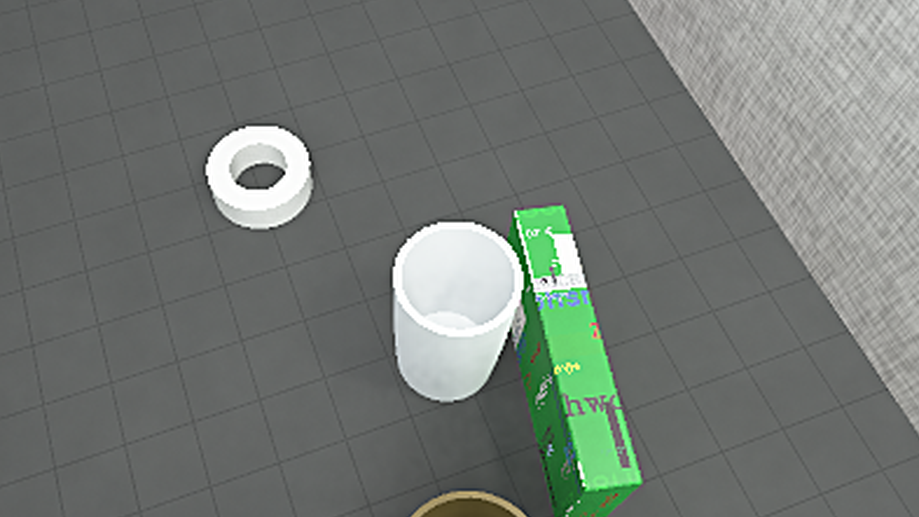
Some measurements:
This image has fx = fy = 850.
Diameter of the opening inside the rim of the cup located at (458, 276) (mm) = 49 millimetres
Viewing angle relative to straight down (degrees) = 29 degrees
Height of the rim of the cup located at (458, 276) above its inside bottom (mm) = 82 millimetres
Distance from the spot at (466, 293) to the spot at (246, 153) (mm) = 154 millimetres
